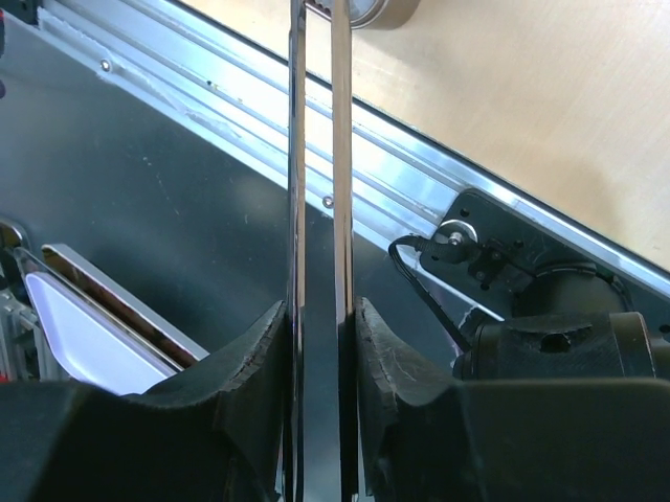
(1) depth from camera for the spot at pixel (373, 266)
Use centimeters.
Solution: 33.2 centimeters
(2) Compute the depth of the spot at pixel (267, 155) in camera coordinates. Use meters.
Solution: 0.331 meters
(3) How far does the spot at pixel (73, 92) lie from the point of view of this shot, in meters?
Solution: 0.402 meters
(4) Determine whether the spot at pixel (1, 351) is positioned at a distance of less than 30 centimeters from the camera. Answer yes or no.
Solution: no
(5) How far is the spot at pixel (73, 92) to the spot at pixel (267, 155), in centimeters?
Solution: 23.0 centimeters
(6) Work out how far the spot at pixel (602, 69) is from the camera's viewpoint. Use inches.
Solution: 8.4 inches
